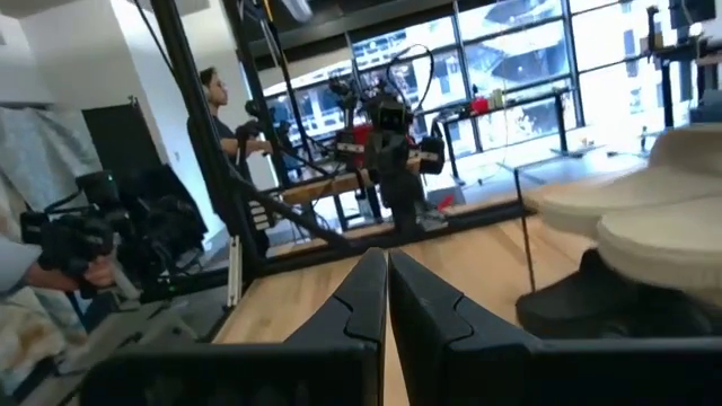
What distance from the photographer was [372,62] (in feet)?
11.799

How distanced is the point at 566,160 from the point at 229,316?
13.076 feet

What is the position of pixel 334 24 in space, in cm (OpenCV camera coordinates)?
(-23.8, -170.3, 348.3)

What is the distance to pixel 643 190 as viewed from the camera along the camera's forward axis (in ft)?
1.008

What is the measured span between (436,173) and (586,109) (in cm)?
382.1

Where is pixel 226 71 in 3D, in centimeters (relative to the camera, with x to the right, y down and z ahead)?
(-118.5, -117.0, 325.2)

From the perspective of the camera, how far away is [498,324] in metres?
0.064

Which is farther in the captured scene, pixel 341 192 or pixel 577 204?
pixel 341 192

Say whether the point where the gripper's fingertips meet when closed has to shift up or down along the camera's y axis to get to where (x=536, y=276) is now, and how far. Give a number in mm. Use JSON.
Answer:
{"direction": "down", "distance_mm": 89}

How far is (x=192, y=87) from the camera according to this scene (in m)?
0.705

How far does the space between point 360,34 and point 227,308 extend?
3.382 metres

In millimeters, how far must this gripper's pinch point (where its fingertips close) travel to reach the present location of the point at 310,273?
670

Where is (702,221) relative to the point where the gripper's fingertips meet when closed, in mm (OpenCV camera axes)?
(212, -7, 126)

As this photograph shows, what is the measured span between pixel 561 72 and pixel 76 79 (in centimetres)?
426.9

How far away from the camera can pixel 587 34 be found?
11.492ft

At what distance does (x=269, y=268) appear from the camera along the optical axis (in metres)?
0.797

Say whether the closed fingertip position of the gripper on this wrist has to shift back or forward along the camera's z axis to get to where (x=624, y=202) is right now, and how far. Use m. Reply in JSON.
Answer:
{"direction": "forward", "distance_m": 0.181}

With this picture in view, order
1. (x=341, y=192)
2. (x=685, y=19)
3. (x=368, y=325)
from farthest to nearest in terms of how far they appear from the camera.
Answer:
(x=685, y=19) > (x=341, y=192) > (x=368, y=325)

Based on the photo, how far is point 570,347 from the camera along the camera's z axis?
0.036 m

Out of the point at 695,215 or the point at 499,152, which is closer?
the point at 695,215

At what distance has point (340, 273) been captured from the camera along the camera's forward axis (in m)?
0.720

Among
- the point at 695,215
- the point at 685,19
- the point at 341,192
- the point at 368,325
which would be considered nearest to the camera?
the point at 368,325

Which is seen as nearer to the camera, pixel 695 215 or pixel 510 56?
pixel 695 215

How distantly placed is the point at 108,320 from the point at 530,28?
434.9 centimetres

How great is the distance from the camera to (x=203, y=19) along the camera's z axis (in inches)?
125.33

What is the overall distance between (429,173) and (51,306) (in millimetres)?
2550

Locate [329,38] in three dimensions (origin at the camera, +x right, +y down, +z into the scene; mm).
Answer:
(-283, -1572, 3505)
